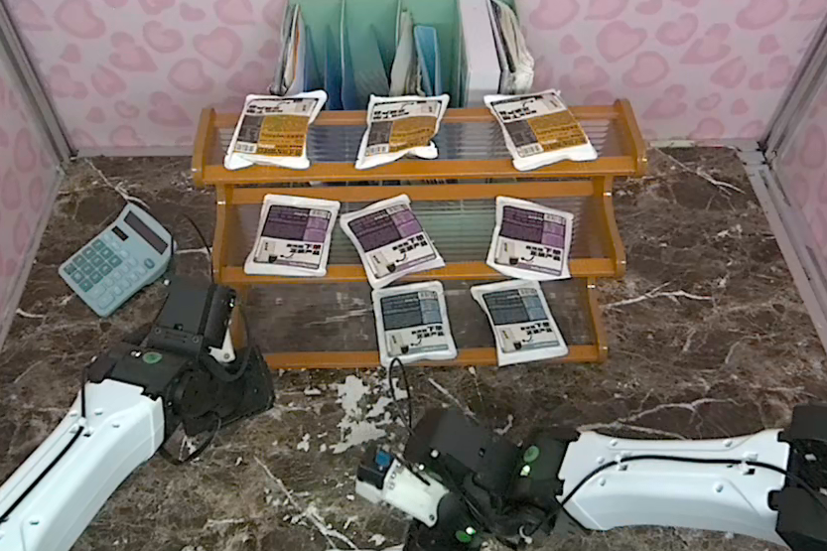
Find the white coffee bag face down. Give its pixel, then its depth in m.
(275, 129), 0.819 m
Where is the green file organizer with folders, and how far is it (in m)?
(469, 49), 0.980 m
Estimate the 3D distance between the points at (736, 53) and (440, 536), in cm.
85.0
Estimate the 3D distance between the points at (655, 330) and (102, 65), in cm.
90.8
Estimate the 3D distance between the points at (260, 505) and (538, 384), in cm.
37.8
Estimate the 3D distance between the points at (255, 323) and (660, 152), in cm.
71.9
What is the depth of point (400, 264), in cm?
88.1
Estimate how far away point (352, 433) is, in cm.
92.5
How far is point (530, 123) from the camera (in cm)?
83.1
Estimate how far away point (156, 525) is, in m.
0.859
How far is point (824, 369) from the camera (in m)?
0.978
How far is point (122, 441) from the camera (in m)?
0.542
